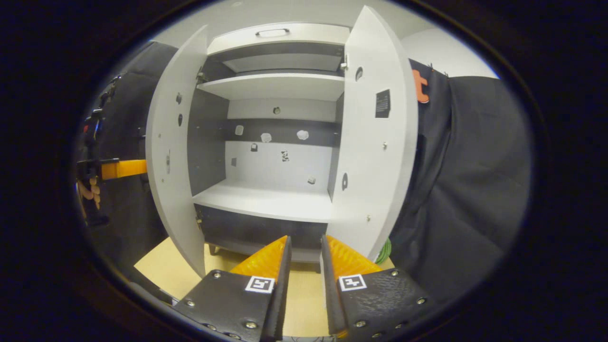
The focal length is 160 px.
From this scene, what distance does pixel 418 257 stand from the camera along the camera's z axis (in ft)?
2.222

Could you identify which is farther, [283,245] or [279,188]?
[279,188]

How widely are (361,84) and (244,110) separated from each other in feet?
1.688

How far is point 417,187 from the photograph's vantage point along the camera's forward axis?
65.9 cm

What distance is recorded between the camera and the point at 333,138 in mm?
576

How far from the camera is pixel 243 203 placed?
1.442 ft

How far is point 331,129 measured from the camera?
0.576 metres

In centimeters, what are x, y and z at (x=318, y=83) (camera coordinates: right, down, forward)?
(3.8, -30.4, 37.4)

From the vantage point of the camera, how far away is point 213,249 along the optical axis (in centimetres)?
47.2

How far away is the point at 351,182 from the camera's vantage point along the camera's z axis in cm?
25.8

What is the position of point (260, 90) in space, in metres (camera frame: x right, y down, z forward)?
(-0.157, -0.336, 0.447)

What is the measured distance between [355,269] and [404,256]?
3.877ft

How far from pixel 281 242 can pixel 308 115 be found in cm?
55.2

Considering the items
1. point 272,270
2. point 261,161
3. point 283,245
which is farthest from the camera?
point 261,161

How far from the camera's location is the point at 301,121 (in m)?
0.570

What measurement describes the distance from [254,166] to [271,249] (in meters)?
0.552

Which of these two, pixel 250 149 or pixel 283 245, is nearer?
pixel 283 245

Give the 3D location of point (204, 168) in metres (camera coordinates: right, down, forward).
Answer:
(-0.365, -0.025, 0.469)

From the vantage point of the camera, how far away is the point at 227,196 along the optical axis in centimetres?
47.0

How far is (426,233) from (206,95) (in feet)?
4.358

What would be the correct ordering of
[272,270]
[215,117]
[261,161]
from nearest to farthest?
[272,270], [215,117], [261,161]

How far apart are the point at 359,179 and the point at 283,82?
0.385 m

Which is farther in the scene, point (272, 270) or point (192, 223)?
point (192, 223)
